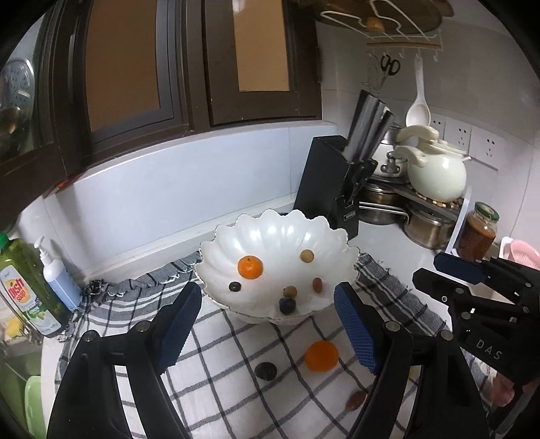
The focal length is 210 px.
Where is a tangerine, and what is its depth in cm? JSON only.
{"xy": [250, 265], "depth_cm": 36.8}
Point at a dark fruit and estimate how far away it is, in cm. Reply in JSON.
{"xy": [265, 371], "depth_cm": 22.1}
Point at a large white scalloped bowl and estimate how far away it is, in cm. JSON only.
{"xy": [276, 238], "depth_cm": 46.2}
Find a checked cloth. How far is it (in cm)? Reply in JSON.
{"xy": [218, 396], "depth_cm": 20.3}
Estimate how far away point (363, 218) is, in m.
0.534
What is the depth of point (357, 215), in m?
0.457
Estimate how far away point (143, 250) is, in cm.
40.5
